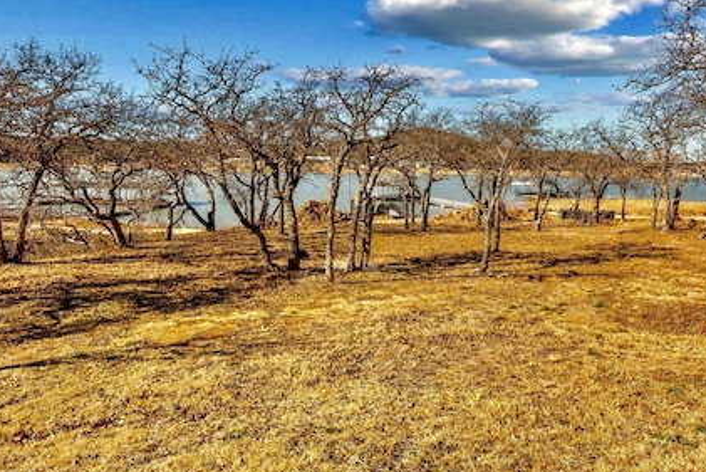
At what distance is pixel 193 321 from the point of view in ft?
57.3

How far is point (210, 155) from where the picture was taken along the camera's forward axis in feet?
88.4

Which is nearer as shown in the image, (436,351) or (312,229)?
(436,351)

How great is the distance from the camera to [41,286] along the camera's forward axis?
69.8ft

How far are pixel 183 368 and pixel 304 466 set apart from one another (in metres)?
5.64

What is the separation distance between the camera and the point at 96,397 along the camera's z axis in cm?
1163

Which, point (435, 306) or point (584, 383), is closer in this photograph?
point (584, 383)

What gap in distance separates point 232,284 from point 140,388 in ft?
34.3

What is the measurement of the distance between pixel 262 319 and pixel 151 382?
214 inches

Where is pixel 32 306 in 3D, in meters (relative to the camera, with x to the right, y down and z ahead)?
(-10.54, 2.29, 18.61)

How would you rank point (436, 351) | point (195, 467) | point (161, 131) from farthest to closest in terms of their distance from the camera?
point (161, 131)
point (436, 351)
point (195, 467)

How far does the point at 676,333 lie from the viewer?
15.1m

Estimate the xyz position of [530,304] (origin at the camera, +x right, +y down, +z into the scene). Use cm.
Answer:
(645, 248, 1889)

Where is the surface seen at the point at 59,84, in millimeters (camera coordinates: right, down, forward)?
(-12436, -6474, 23364)

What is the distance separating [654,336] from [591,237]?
1046 inches

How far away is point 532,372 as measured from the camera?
12361 millimetres

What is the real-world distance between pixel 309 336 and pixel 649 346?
9.47 meters

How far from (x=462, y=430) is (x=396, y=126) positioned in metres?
14.3

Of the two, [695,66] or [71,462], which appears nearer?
[71,462]

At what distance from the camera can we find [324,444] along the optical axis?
30.8 feet

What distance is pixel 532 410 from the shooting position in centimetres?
1031

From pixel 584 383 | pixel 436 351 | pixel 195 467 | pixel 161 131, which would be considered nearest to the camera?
pixel 195 467

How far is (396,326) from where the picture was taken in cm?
1648
